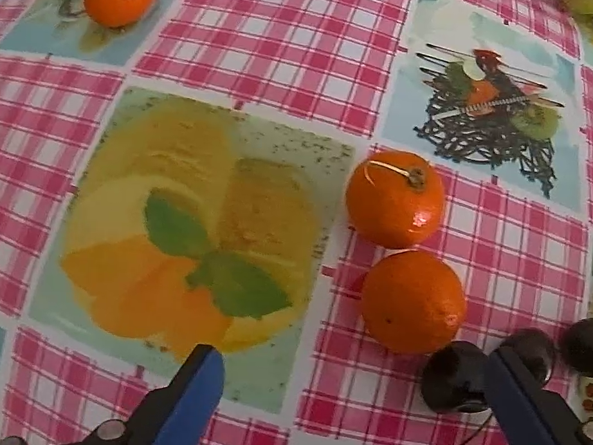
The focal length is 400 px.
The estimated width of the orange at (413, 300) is 36 millimeters.
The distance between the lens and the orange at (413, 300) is 126 millimeters.
